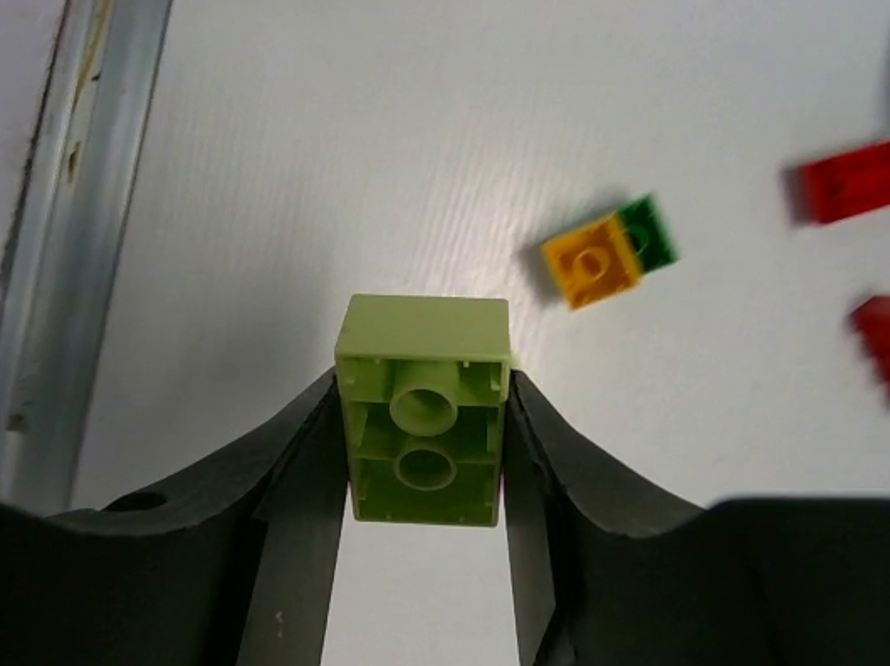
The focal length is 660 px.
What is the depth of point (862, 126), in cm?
33.9
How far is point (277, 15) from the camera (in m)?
0.282
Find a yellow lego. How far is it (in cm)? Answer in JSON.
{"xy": [595, 265], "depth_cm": 28.4}
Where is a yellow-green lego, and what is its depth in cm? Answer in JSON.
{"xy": [424, 363], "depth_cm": 11.8}
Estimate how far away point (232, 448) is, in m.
0.097
